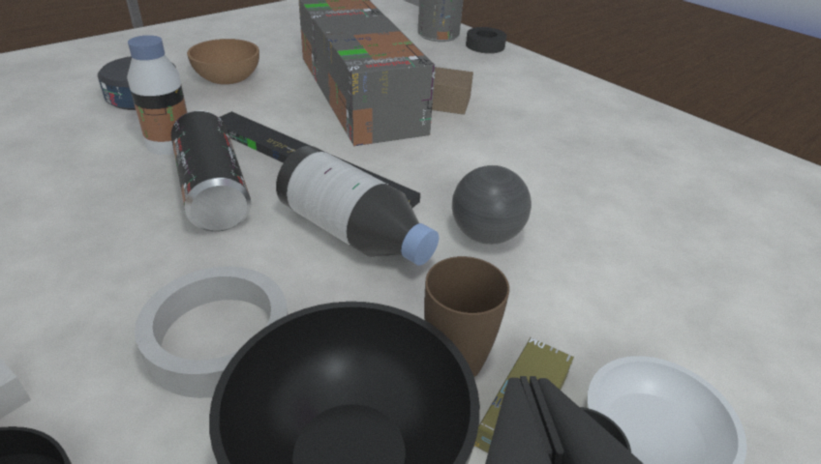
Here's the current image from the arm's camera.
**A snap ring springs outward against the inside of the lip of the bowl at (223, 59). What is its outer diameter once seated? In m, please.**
0.08

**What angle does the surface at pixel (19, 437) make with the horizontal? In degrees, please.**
89

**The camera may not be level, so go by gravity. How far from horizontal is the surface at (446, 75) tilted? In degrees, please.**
0

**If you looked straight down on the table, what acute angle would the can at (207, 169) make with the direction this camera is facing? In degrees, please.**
25

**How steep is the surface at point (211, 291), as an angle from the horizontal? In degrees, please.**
90

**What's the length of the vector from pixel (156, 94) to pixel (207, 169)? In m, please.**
0.13

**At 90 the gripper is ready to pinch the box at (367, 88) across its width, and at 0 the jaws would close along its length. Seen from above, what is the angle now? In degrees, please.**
68

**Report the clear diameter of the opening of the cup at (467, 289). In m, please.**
0.05

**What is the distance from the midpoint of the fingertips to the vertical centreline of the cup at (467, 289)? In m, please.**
0.15

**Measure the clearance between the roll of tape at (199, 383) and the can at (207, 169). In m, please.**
0.07

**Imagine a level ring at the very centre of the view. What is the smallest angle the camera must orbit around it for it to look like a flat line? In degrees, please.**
38

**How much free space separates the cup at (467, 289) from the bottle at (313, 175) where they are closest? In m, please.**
0.05

